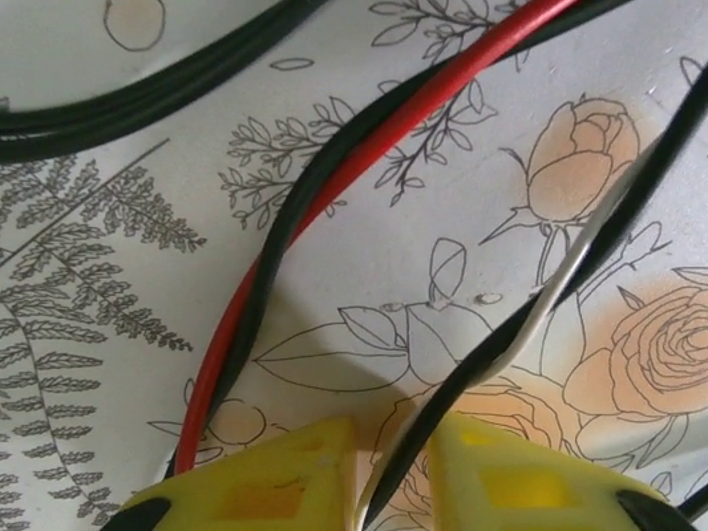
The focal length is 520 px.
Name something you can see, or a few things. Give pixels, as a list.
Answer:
- black-and-white strand [538,290]
- red wire [367,154]

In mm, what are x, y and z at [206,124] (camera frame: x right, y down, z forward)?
(-21, -20, 74)

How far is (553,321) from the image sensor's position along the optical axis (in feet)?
0.276

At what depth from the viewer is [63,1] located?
6.9 cm

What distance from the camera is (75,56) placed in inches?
2.82

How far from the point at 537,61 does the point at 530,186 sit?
0.018m

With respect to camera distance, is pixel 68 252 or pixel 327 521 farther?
pixel 68 252

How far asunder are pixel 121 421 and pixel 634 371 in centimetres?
9.1

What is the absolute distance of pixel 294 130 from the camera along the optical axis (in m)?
0.074

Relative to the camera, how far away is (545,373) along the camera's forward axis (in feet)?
0.289

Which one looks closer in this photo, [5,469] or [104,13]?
[104,13]

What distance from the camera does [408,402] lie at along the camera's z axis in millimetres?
92

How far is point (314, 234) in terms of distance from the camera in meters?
0.080

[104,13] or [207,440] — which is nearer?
[104,13]

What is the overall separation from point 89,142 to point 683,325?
0.097m

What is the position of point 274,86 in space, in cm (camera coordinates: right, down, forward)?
(-1.1, -2.5, 7.2)

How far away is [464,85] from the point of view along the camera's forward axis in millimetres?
70

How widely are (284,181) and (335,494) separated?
0.044 metres
